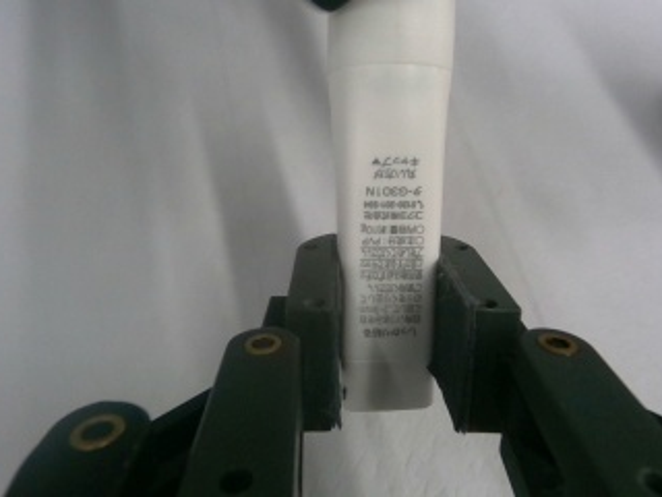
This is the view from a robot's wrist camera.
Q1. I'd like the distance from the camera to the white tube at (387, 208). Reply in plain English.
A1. Close to 9 centimeters.

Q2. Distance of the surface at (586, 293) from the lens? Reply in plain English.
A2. About 16 centimeters.

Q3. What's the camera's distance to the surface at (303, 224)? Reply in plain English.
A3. Roughly 15 centimeters.

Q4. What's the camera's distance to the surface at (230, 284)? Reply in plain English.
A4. I'd estimate 14 centimeters.

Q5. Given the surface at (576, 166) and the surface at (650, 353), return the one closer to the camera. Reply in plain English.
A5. That's the surface at (650, 353).

